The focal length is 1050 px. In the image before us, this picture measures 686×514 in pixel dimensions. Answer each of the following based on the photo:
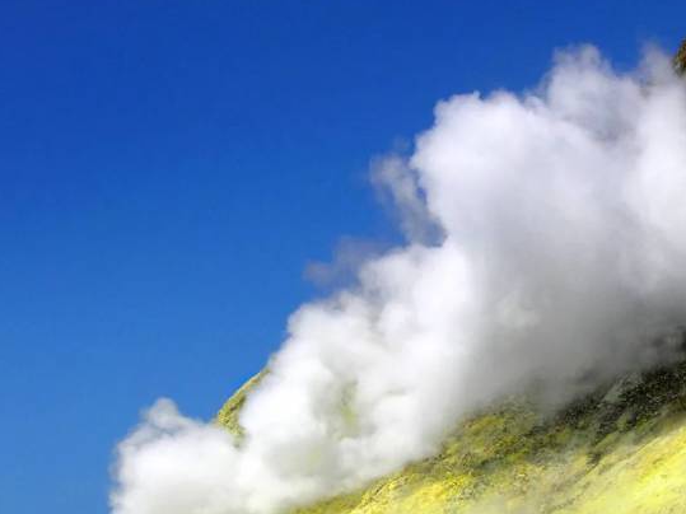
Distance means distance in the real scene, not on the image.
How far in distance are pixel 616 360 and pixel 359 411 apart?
59.1ft

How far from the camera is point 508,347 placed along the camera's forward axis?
58440mm

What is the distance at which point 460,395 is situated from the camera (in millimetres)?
58626

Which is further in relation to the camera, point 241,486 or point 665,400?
point 241,486

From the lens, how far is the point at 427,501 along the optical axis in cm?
5100

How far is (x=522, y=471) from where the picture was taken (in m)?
48.5

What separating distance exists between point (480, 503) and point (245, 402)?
3234 centimetres

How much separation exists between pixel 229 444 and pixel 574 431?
99.0 ft

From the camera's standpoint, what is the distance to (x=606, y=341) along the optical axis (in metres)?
54.5

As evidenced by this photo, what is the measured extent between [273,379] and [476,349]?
17.4m

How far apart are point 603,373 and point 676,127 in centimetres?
1912

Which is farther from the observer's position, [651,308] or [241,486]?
[241,486]

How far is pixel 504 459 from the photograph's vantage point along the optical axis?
5041cm

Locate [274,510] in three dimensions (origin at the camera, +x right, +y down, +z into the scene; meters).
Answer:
(-4.06, 15.06, 62.29)

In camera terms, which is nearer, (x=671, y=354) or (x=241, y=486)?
(x=671, y=354)

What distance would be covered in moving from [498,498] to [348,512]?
10666 mm

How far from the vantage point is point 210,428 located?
7710 cm

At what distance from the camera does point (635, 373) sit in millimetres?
51021

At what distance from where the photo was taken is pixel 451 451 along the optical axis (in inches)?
2149

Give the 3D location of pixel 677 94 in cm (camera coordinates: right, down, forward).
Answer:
(2216, -1073, 6931)

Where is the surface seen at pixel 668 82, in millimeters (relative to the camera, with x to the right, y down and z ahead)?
(22618, -12128, 72699)
